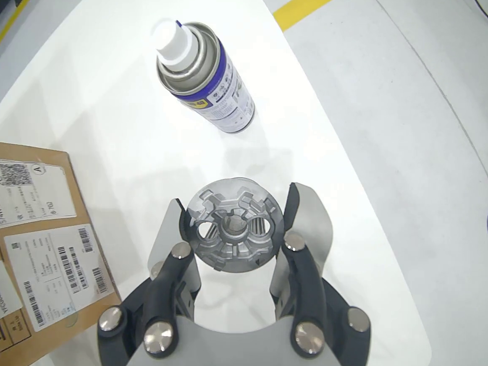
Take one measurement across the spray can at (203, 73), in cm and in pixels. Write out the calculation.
Real size ≈ 4.3 cm
Edge pixels: (170, 92), (230, 59)
Apparent size = √((230 - 170)² + (92 - 59)²) = 68 px
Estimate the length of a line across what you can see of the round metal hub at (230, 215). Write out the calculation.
Real size ≈ 4.8 cm
Edge pixels: (216, 181), (253, 269)
Apparent size = √((253 - 216)² + (269 - 181)²) = 95 px
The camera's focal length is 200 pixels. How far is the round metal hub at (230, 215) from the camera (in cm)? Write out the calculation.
Depth = focal length · real size / apparent size = 200 · 4.8 / 95 = 10.1 cm
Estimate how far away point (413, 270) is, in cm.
66.8
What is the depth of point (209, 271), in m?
0.231
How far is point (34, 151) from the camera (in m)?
0.235
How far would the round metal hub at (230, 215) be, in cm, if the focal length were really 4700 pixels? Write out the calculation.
Depth = focal length · real size / apparent size = 4700 · 4.8 / 95 = 237.5 cm
